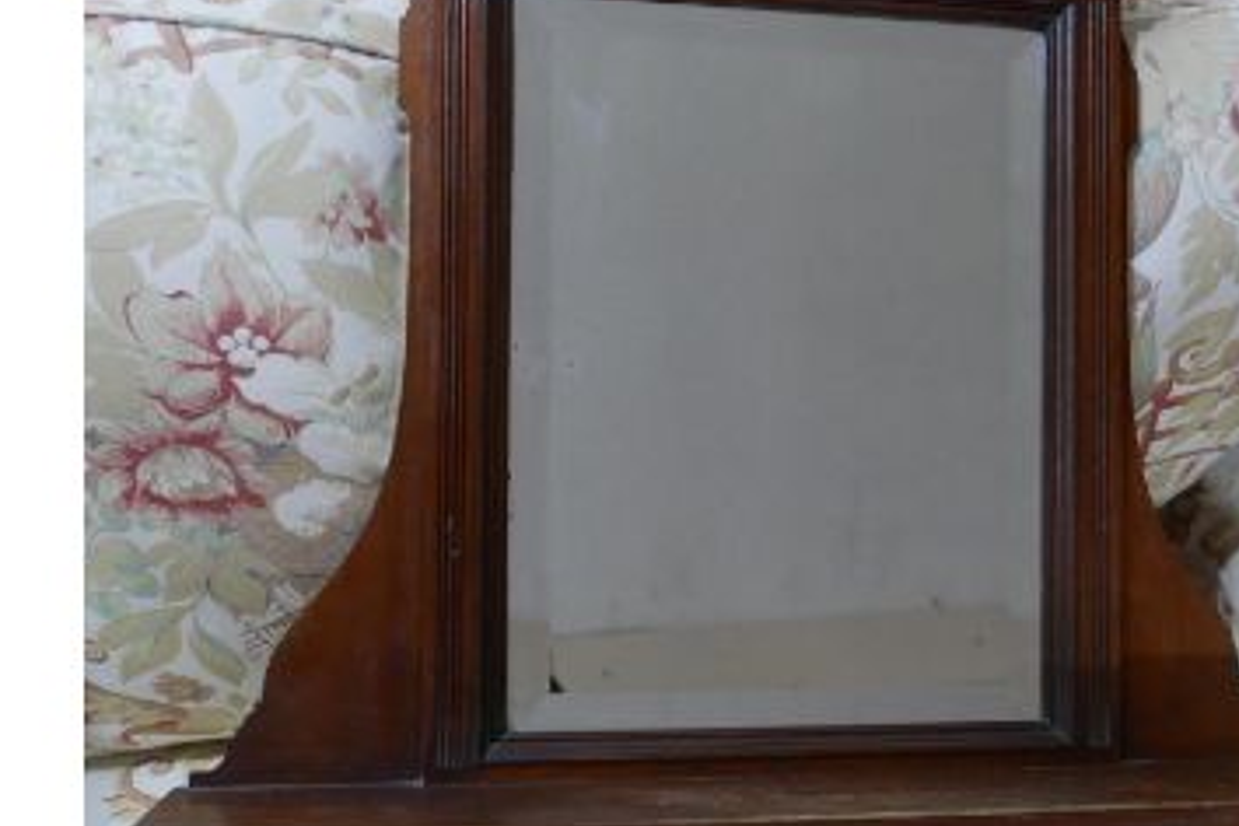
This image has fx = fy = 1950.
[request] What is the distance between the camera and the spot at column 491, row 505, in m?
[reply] Along the camera's viewing axis, the spot at column 491, row 505 is 1.019 m out.
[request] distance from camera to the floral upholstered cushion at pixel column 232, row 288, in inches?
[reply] The floral upholstered cushion at pixel column 232, row 288 appears at a camera distance of 41.3 in.
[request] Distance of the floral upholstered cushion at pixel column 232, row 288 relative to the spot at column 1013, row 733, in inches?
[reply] Measured point to point, the spot at column 1013, row 733 and the floral upholstered cushion at pixel column 232, row 288 are 19.1 in apart.
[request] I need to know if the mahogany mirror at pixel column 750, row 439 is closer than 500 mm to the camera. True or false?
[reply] false
